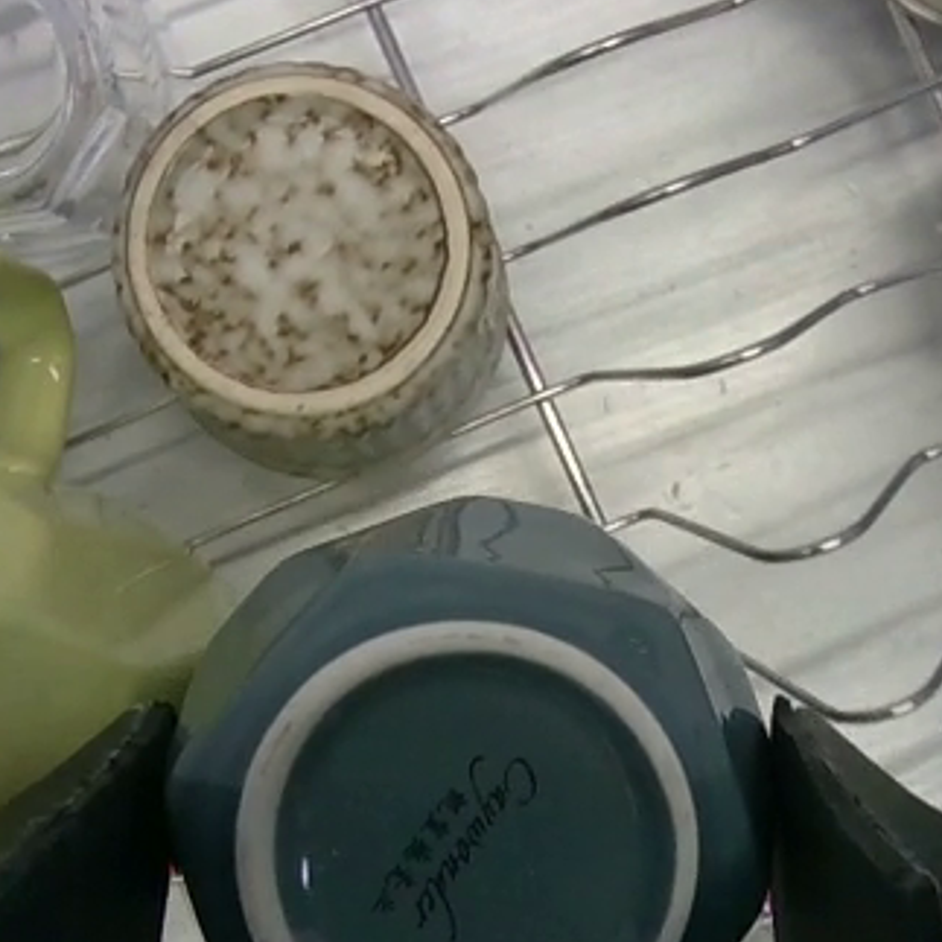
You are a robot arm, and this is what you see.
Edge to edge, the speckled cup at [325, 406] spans 6.4 cm.
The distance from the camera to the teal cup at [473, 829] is 11.4 cm.
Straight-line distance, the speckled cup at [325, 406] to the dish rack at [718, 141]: 13.5 cm.
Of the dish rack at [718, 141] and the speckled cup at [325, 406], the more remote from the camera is the dish rack.
